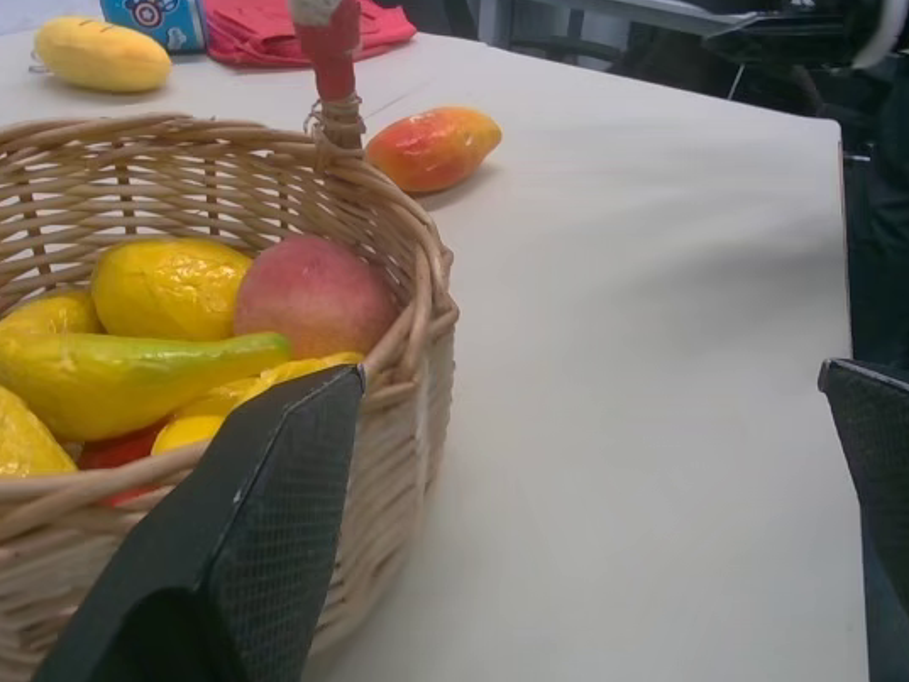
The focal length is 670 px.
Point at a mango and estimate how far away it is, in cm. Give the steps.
Pixel: (429, 151)
Endpoints: (423, 114), (447, 186)
Apparent size = √((447 - 423)² + (186 - 114)²) = 76 px
True size ≈ 5.1 cm
Depth = focal length × true size / apparent size = 670 × 5.1 / 76 = 45.0 cm
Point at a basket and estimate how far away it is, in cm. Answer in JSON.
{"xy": [68, 190], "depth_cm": 25.6}
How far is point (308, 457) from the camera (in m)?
0.079
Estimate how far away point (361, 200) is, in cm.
26.2
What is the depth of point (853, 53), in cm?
36.4
